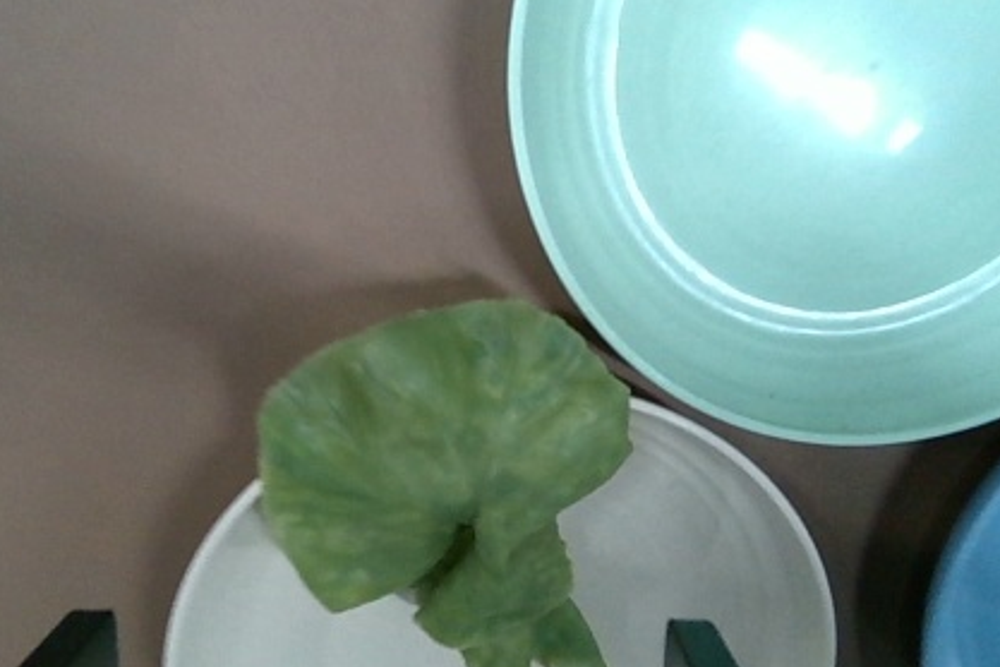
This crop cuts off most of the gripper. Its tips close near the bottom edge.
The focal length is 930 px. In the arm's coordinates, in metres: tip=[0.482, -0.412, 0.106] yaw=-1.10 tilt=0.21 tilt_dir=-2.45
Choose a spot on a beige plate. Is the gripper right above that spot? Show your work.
Beige plate: at (708, 567)
Spot straight below the gripper: (395, 480)
Error right in the image ≈ 0.092 m
Error up in the image ≈ -0.048 m
Image right, in the arm's axes = (cos(yaw), sin(yaw)) = (cos(-1.10), sin(-1.10)) = (0.454, -0.891)
Image up, in the arm's axes = (-sin(yaw), cos(yaw)) = (0.891, 0.454)
Move = error right * image right + error up * image up = 0.092 * (0.454, -0.891) + (-0.048) * (0.891, 0.454) = (-0.001, -0.104) m
Target = tip + move = (0.482, -0.412) + (-0.001, -0.104) = (0.481, -0.516) m
Length of the move = sqrt((-0.001)^2 + (-0.104)^2) = 0.104 m
Lined up (within 0.02 m)? 0.104 >= 0.02, so no
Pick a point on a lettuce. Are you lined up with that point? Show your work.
Lettuce: at (447, 471)
Spot straight below the gripper: (395, 480)
Error right in the image ≈ 0.013 m
Error up in the image ≈ 0.002 m
Image right, in the arm's axes = (cos(yaw), sin(yaw)) = (cos(-1.10), sin(-1.10)) = (0.454, -0.891)
Image up, in the arm's axes = (-sin(yaw), cos(yaw)) = (0.891, 0.454)
Move = error right * image right + error up * image up = 0.013 * (0.454, -0.891) + 0.002 * (0.891, 0.454) = (0.008, -0.011) m
Target = tip + move = (0.482, -0.412) + (0.008, -0.011) = (0.490, -0.423) m
Length of the move = sqrt(0.008^2 + (-0.011)^2) = 0.014 m
Lined up (within 0.02 m)? 0.014 < 0.02, so yes
